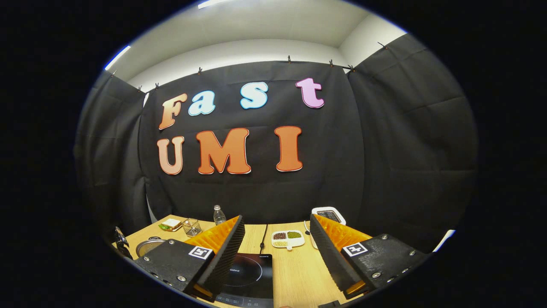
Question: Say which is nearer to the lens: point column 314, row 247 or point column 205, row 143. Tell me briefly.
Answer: Closer: point column 314, row 247

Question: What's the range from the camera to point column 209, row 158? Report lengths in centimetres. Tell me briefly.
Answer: Depth: 81.1 centimetres.

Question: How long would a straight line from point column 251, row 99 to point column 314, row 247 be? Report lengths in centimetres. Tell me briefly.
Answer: Estimated: 101.1 centimetres.

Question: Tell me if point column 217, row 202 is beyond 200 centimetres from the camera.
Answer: No

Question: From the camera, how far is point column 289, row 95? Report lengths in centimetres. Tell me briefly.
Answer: Looks like 83.1 centimetres.

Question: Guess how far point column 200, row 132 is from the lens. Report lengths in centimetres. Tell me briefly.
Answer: It's roughly 79.1 centimetres from the lens.

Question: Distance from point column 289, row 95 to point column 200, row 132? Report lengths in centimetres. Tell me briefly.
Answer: That's roughly 66.0 centimetres.

